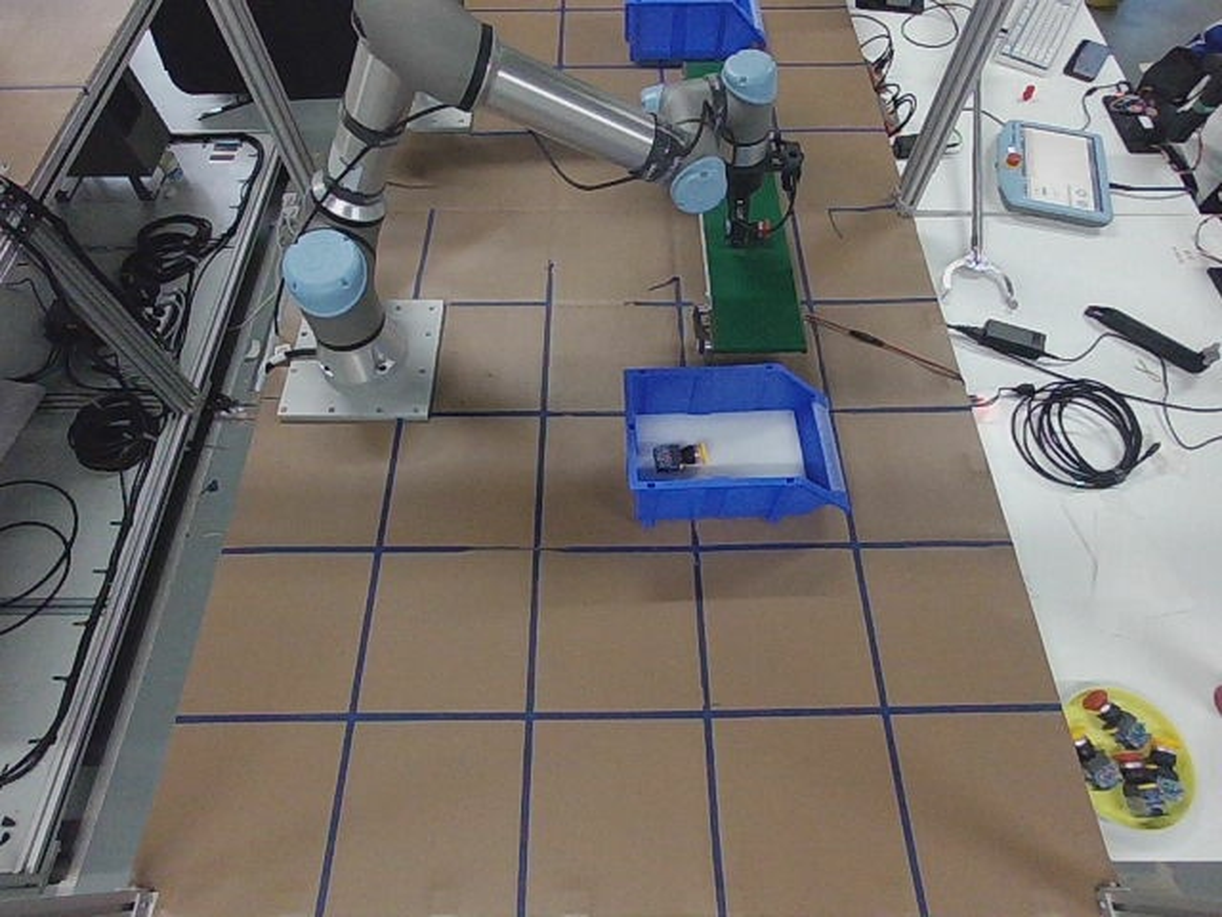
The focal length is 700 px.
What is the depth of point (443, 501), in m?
1.10
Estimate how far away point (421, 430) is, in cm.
116.7
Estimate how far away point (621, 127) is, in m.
0.87
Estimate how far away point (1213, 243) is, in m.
1.45
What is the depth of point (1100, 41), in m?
1.83
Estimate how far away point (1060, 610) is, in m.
1.09
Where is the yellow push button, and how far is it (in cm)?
(667, 457), 107.3 cm
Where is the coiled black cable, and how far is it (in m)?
(1083, 432), 1.238 m
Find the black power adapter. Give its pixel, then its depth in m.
(1024, 341), 1.325 m
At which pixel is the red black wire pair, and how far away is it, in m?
(850, 331), 1.257 m
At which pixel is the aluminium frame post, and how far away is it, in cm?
(980, 37), 109.7 cm
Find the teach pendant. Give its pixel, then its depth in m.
(1043, 170), 1.527 m
